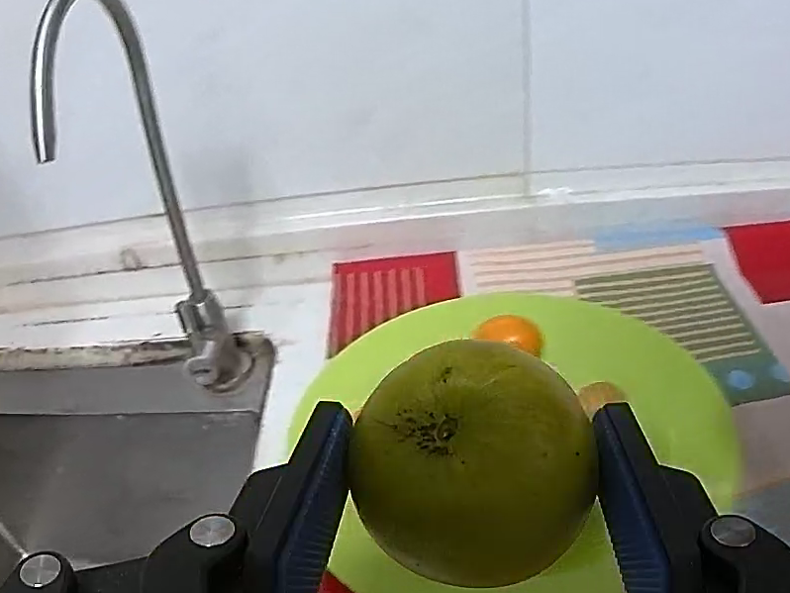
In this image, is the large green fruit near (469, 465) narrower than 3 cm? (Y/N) N.
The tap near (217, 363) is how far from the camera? Around 34.1 cm.
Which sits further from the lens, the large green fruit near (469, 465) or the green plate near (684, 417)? The green plate.
